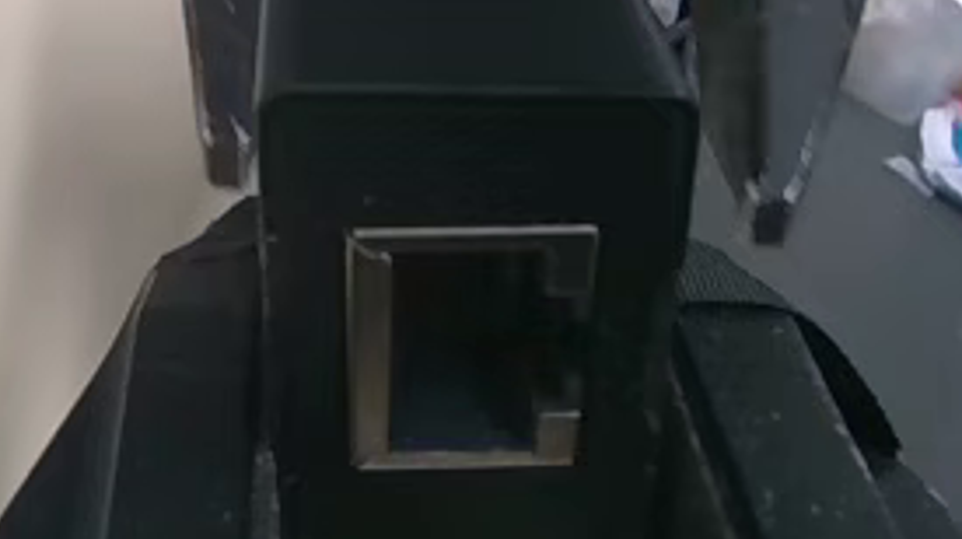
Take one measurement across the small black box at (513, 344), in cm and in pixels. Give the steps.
Actual size: about 2.0 cm
Edge pixels: (271, 344), (662, 344)
Size in the image = 662 - 271 = 391 px
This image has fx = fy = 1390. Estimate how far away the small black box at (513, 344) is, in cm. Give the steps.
Distance from the camera = focal length * actual size / size in the image = 1390 * 2.0 / 391 = 7.1 cm
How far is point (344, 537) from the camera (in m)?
0.073
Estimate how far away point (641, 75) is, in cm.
6.7
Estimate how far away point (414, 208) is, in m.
0.067
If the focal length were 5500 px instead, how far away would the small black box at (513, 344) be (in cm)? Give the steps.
Distance from the camera = focal length * actual size / size in the image = 5500 * 2.0 / 391 = 28.1 cm
